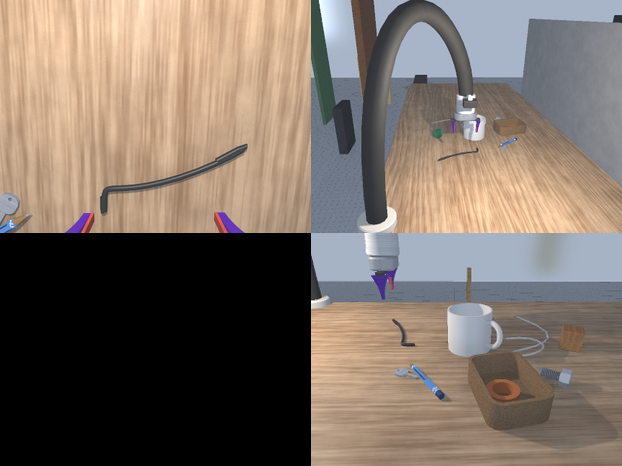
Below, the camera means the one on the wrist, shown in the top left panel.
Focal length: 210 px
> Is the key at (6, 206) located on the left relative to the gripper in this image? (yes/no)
Yes
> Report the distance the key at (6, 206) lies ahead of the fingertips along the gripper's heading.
Roughly 9.2 cm ahead of the tips.
